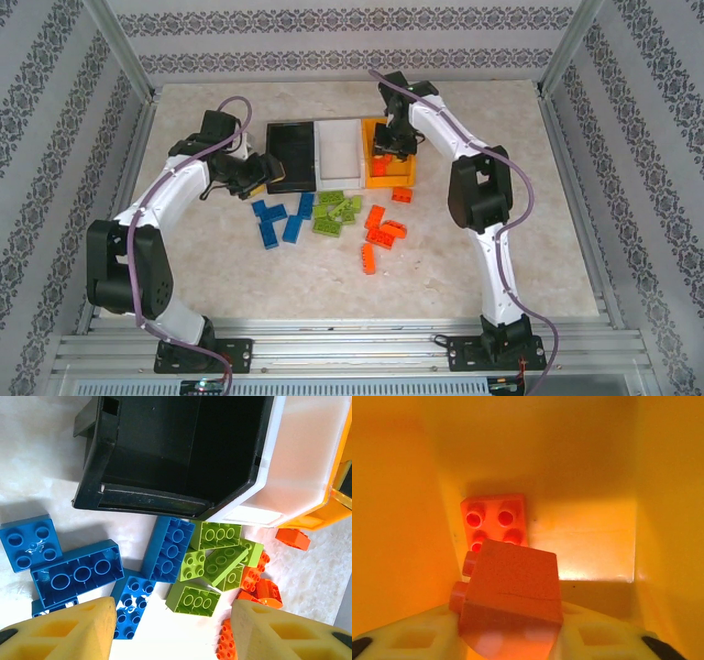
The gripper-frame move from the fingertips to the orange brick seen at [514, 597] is zero centimetres right, two centimetres up and one centimetre back.
